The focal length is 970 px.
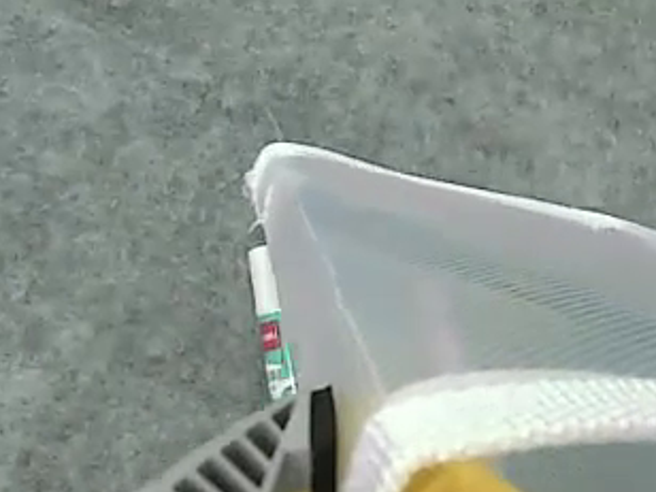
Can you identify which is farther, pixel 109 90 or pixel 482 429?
pixel 109 90

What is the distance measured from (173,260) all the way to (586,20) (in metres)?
0.184

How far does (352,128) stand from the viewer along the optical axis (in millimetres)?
340

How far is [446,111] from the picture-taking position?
1.145 ft

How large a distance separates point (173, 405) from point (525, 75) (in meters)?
0.175

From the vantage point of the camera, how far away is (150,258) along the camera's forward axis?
0.315 meters

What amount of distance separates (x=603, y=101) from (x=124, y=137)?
6.97 inches

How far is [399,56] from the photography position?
1.149ft

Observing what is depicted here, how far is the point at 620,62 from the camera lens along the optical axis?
1.212 feet

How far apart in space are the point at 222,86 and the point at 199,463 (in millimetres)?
232

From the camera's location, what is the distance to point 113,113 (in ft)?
1.061

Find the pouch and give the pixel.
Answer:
(614, 326)

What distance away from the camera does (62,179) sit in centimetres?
31.5

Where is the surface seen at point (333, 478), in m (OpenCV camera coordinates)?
(0.001, 0.032, 0.133)

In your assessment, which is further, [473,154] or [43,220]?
[473,154]

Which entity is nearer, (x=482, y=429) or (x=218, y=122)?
(x=482, y=429)

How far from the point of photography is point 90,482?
29.7cm

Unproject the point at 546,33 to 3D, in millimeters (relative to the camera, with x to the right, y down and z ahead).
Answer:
(83, -81, 365)
